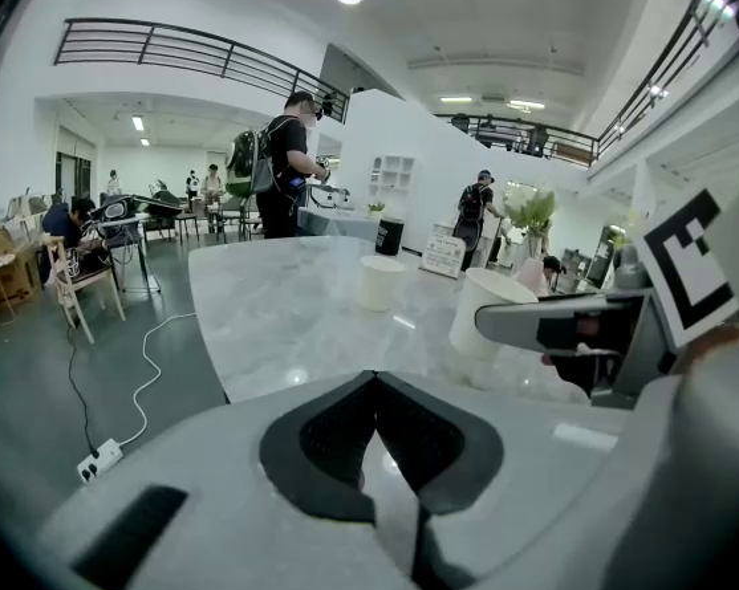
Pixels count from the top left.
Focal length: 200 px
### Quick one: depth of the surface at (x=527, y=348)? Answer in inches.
Approximately 4.4 in

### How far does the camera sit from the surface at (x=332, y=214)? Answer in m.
Approximately 1.476 m

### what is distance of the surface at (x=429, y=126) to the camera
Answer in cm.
Approximately 291.3 cm

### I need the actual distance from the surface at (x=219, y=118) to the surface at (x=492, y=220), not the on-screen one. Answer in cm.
Approximately 541.8 cm

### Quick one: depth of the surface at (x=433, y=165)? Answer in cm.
Approximately 309.5 cm

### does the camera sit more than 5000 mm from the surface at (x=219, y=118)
Nope

